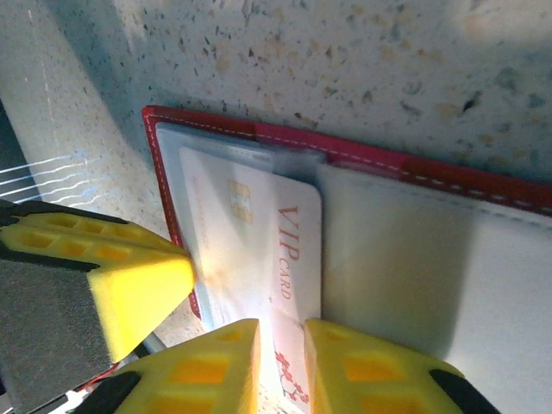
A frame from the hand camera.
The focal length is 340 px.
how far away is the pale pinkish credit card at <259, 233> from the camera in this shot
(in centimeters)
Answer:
The camera is 9.1cm from the pale pinkish credit card at <259, 233>.
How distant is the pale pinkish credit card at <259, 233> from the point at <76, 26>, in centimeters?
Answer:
15.1cm
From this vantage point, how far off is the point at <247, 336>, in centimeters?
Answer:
The point at <247, 336> sits about 7.8cm away.
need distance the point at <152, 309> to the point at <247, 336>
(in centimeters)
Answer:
It's about 5.6cm.
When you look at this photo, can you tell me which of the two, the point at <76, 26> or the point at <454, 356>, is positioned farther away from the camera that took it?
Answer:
the point at <76, 26>
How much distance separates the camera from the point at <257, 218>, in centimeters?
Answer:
Close to 8.9cm.
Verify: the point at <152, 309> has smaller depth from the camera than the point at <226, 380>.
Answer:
no
